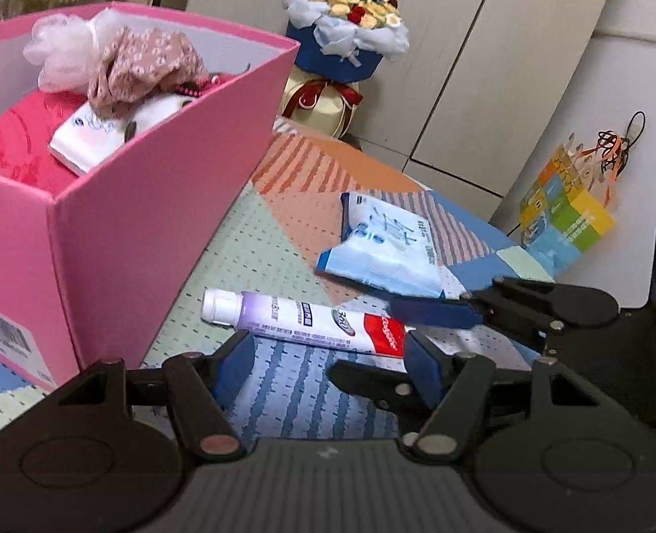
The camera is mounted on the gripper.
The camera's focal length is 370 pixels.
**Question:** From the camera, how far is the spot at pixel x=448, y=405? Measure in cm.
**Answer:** Roughly 7.3 centimeters

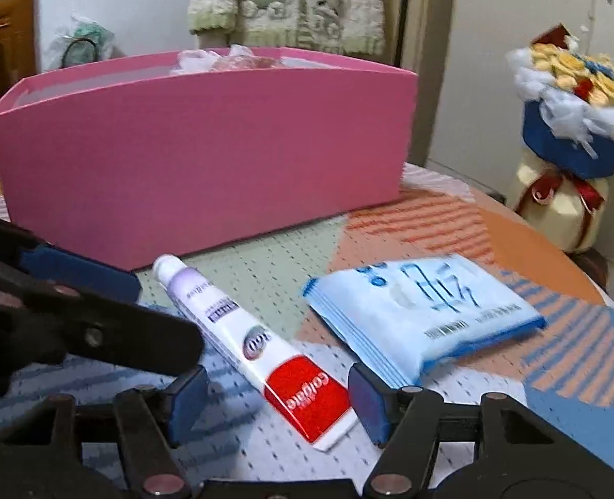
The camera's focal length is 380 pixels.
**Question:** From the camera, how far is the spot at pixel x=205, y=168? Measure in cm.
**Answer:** Roughly 20.8 centimeters

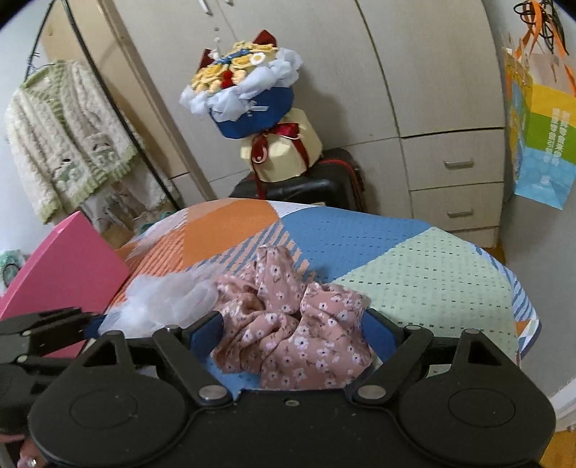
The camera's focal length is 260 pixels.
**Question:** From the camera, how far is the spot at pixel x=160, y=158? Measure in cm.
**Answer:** Roughly 108.8 centimeters

